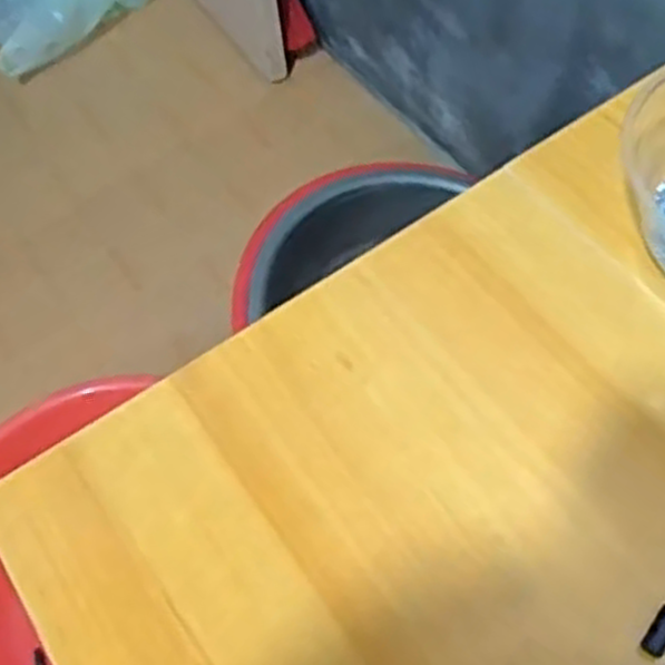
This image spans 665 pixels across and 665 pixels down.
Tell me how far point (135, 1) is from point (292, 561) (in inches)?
43.95

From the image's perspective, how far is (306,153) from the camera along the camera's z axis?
1197 mm

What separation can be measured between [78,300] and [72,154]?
0.756 ft

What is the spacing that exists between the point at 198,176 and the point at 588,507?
2.954ft

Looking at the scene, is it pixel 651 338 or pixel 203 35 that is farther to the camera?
pixel 203 35

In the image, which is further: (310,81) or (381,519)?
(310,81)

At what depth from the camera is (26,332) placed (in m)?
1.075

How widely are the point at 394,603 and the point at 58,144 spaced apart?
996 millimetres

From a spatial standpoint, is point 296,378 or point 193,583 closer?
point 193,583

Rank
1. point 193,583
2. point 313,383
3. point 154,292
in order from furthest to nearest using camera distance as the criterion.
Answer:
point 154,292
point 313,383
point 193,583

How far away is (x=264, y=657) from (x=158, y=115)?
3.287 feet

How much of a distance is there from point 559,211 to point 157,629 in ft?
0.879

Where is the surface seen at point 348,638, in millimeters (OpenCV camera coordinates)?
(6, 113, 345)

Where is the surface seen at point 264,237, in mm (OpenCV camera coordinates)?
(-64, -90, 833)

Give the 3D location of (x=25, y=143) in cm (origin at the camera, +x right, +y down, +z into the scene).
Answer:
(-41.5, -25.6, 118.0)

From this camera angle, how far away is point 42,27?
119.8 cm

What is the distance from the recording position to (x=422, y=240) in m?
0.434

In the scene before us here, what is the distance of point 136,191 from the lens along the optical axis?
115.7 cm

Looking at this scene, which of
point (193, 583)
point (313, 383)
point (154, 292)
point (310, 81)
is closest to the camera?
point (193, 583)

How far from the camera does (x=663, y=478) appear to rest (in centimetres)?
36.9

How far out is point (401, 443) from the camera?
0.389 metres

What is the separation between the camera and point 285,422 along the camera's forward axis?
389mm

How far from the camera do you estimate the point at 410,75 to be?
1.093 m
